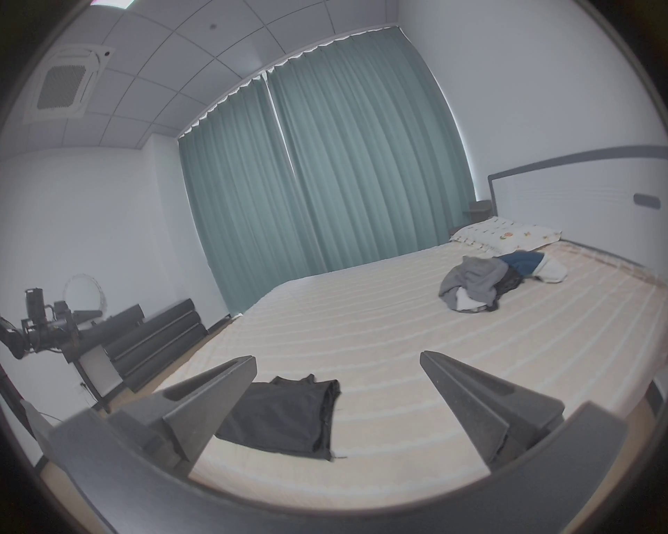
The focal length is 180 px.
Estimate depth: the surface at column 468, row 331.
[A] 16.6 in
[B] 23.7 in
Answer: A
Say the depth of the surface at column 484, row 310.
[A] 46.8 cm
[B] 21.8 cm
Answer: A
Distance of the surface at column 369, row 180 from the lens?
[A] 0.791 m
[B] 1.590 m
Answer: B
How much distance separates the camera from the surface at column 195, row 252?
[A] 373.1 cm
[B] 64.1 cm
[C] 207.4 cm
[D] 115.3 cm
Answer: C
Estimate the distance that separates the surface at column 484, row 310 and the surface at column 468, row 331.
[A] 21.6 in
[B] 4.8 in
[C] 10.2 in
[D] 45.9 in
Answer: B
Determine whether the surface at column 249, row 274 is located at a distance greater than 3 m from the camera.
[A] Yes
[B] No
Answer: B
